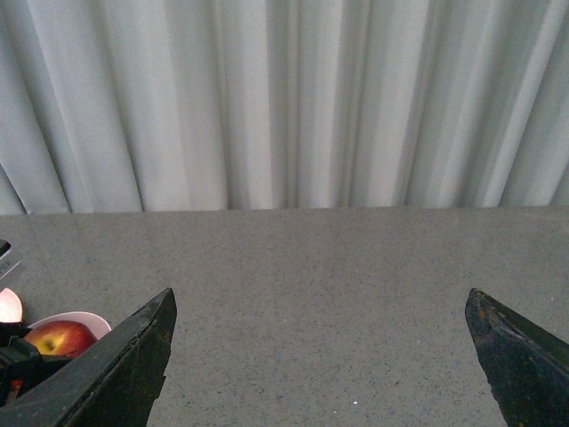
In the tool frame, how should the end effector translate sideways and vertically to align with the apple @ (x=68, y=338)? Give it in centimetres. Left 22.0 cm; down 20.3 cm.
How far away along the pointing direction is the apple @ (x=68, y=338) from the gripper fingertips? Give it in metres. 0.160 m.
